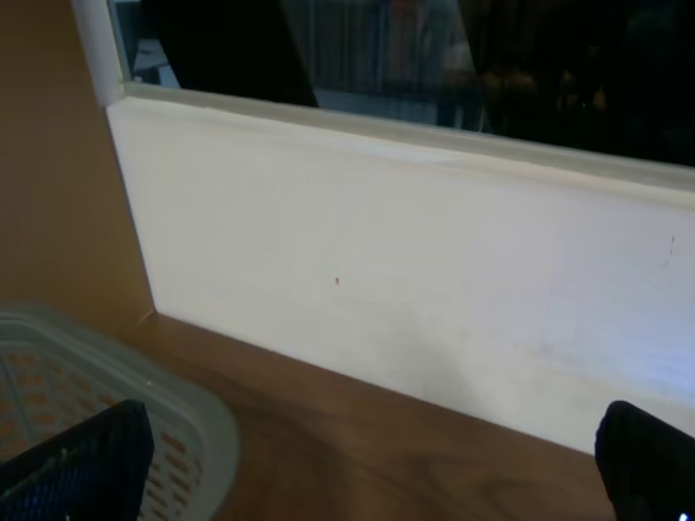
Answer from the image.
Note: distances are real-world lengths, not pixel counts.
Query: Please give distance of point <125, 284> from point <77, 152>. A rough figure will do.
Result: 22 cm.
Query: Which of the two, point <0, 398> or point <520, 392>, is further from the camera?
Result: Point <520, 392>.
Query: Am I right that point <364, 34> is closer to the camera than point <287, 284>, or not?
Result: Yep.
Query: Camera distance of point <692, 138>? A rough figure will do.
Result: 43 cm.
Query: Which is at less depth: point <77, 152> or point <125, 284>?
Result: Point <77, 152>.
